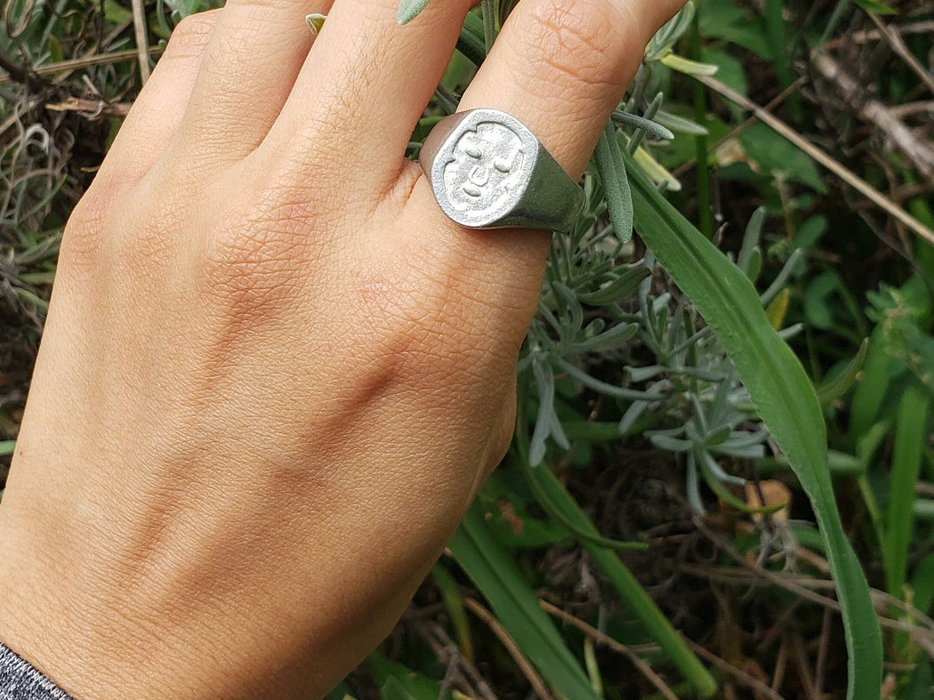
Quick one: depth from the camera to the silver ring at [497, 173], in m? 0.20
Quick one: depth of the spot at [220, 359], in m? 0.21
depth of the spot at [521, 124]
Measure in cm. 20
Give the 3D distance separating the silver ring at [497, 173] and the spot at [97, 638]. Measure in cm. 8
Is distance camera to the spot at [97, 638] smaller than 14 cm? No
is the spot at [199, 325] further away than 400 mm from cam No
